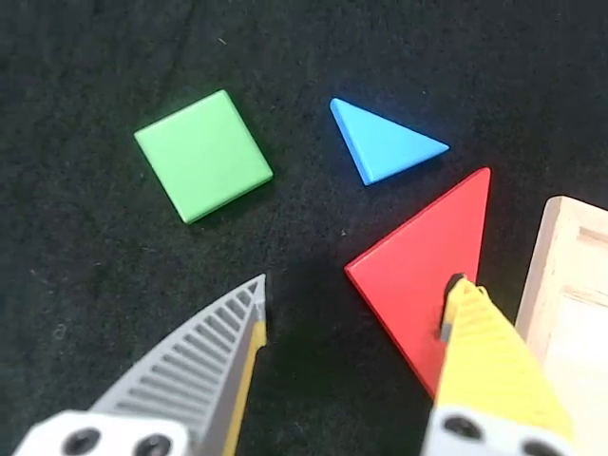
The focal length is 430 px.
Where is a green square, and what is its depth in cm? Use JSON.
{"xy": [202, 155], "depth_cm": 14.8}
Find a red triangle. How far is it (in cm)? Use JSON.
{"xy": [422, 275], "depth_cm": 15.5}
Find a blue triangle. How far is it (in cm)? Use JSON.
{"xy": [388, 144], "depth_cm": 15.9}
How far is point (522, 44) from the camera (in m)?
0.179
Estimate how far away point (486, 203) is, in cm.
17.1
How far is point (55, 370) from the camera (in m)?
0.145
